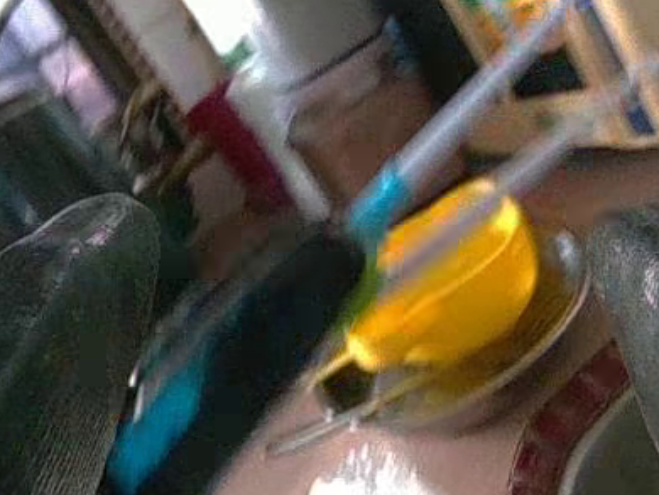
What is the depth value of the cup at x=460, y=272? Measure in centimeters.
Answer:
About 34.3 cm from the camera.
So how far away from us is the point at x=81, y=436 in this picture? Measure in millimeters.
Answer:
Close to 75 mm.
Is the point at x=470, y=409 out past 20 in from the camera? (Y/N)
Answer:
N.
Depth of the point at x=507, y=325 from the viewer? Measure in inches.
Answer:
About 13.5 in from the camera.
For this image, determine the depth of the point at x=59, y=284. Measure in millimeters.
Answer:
73 mm, roughly.
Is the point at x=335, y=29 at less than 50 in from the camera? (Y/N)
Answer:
Y.
